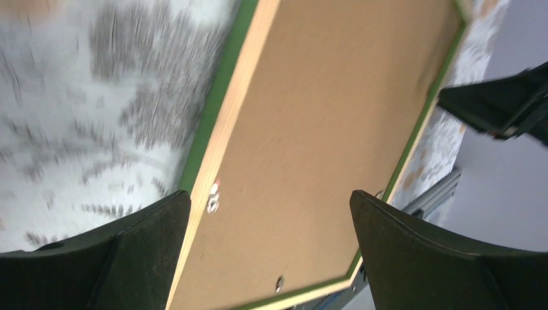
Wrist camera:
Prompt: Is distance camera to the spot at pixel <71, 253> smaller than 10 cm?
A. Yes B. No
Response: A

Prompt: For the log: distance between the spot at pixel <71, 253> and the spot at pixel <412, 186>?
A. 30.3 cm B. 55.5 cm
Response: B

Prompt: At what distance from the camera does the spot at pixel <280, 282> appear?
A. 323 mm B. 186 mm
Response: A

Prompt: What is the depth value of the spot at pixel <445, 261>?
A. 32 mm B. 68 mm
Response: B

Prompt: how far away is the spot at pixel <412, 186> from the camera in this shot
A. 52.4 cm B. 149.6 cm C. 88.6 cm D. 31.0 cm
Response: A

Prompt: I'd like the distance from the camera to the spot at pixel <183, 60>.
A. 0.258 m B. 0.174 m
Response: B

